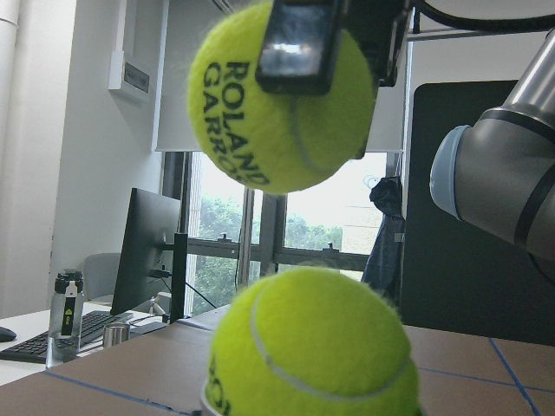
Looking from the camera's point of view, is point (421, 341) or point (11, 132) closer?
point (421, 341)

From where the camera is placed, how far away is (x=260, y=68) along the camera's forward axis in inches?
4.57

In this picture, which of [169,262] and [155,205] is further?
[169,262]

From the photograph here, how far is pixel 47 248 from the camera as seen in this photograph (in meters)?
2.180

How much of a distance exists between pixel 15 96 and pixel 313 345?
273.0cm

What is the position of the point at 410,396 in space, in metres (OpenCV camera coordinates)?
(0.039, 0.055, 0.120)

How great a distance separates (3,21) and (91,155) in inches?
33.10

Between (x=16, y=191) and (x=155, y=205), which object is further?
(x=16, y=191)

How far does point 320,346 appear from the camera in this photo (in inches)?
4.60

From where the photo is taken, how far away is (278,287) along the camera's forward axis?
0.132m

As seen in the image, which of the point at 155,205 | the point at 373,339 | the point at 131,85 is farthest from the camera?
the point at 131,85

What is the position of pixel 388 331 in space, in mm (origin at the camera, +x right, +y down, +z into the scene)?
(34, 37, 125)

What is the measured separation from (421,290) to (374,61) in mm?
2047

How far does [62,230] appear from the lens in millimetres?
2227

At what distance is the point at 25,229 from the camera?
222.2cm

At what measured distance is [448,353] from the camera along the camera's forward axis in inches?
38.46

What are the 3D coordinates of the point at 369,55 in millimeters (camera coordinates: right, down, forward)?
(40, -67, 176)

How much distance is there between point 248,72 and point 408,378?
4.11 inches

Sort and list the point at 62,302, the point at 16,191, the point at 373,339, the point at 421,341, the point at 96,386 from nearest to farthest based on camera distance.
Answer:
the point at 373,339 < the point at 96,386 < the point at 62,302 < the point at 421,341 < the point at 16,191

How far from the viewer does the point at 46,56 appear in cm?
224.9

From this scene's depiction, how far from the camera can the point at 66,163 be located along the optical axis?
2.236 meters

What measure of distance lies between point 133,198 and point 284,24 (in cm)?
96.2
